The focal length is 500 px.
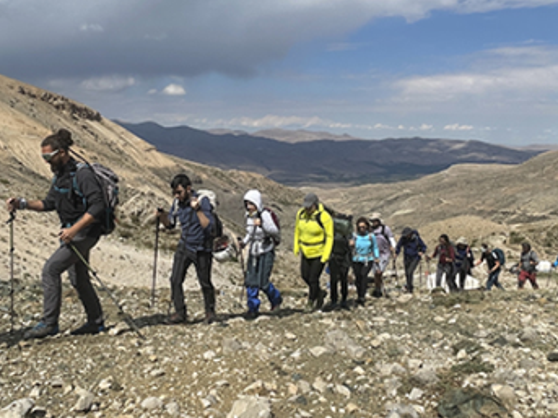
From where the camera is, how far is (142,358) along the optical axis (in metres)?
6.16

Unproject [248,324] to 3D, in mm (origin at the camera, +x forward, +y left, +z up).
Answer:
(8081, 535, -1840)

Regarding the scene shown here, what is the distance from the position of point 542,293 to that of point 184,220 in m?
8.75

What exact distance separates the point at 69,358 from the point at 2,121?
2484 inches

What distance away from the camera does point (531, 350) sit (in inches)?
275

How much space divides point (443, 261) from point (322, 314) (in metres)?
6.96

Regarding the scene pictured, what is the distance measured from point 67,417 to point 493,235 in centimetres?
4132

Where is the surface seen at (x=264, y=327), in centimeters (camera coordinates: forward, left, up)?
(792, 27, -185)

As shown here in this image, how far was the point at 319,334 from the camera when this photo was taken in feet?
25.4

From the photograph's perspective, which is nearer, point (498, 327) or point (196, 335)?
point (196, 335)

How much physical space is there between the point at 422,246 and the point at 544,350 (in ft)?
25.3

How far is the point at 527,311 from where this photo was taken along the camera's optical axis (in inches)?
369

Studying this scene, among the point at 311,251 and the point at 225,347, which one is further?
the point at 311,251

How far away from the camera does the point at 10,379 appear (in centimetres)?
526

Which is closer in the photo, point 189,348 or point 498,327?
point 189,348

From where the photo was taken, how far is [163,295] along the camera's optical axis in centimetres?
1178

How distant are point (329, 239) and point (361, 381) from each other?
320 centimetres

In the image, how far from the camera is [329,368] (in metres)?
6.30

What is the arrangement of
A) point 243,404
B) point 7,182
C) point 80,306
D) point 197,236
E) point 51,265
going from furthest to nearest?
point 7,182
point 80,306
point 197,236
point 51,265
point 243,404

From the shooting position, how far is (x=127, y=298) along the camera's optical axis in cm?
1059

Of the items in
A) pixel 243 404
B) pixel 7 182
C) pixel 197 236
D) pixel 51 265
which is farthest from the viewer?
pixel 7 182

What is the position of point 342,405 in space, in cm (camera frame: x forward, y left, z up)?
(534, -61, -201)

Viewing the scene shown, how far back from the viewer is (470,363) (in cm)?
646
